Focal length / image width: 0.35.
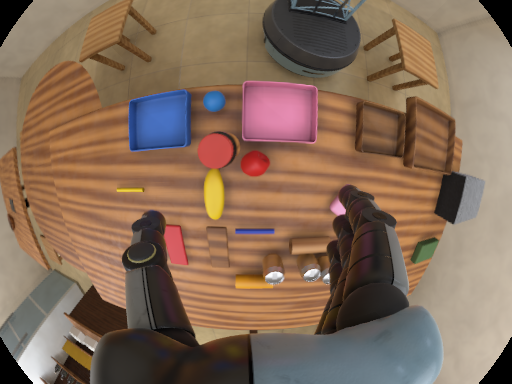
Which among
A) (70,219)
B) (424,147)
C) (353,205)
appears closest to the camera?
(353,205)

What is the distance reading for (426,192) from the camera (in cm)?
44.2

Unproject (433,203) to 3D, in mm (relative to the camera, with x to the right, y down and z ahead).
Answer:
(719, 47, 458)

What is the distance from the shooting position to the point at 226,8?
0.78 m

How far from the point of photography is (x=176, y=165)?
398 millimetres

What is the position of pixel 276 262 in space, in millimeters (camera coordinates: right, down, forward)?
(53, 182, 432)

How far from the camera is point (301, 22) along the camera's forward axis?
608 millimetres

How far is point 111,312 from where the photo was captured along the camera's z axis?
1278 millimetres

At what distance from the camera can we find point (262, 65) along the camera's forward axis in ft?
3.10

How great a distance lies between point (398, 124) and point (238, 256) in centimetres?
60.5

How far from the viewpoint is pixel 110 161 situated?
0.39 meters

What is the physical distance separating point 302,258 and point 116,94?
1617 mm

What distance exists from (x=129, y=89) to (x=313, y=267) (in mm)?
1552

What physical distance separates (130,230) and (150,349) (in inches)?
22.45

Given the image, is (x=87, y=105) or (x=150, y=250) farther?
(x=87, y=105)

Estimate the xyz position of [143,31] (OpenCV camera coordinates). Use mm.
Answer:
(-891, -1271, 777)

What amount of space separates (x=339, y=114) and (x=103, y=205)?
0.74 metres

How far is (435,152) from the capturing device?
0.39 meters

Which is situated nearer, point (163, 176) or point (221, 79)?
point (163, 176)

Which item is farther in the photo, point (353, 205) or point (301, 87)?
point (301, 87)

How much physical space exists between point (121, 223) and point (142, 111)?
0.35 metres

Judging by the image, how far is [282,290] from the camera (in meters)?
0.53

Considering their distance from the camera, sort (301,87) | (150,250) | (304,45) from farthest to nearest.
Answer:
(304,45) → (301,87) → (150,250)
